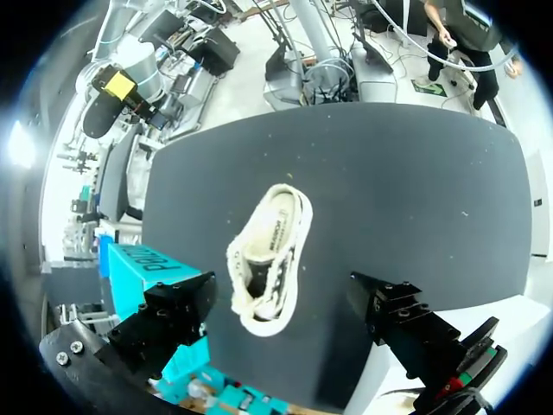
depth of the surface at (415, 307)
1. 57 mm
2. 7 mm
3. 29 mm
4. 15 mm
1
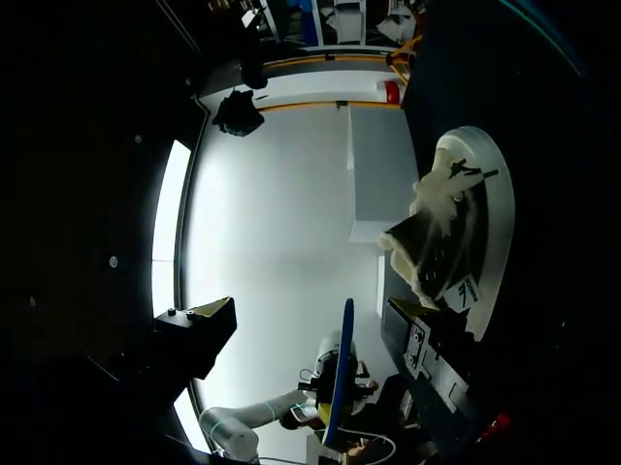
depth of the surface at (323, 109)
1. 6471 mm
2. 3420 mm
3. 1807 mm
3
